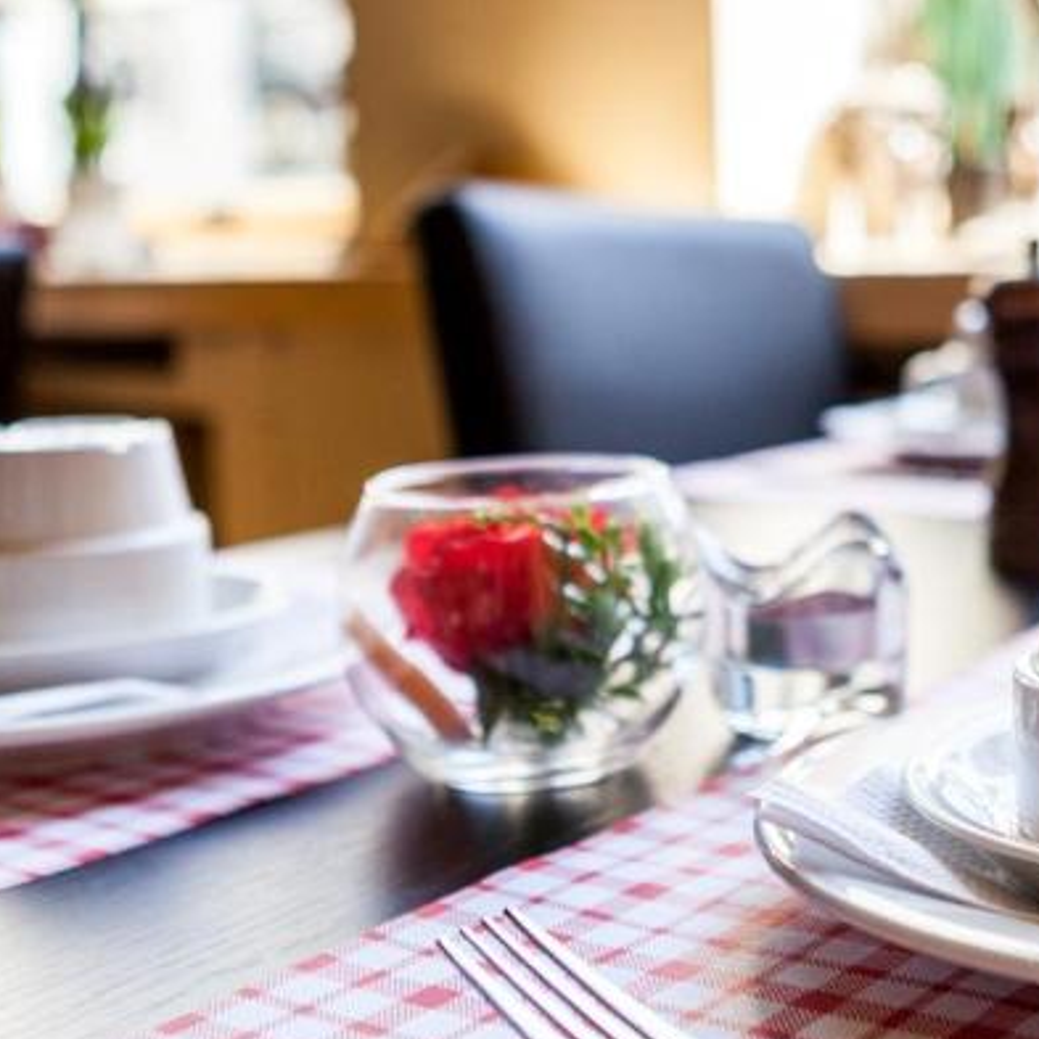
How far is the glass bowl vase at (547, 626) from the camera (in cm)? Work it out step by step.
Edges: (343, 626), (708, 626)
Real size ≈ 12.6 cm
Size in the image = 708 - 343 = 365 px
Focal length ≈ 2210 px
Depth = focal length * real size / size in the image = 2210 * 12.6 / 365 = 76.3 cm
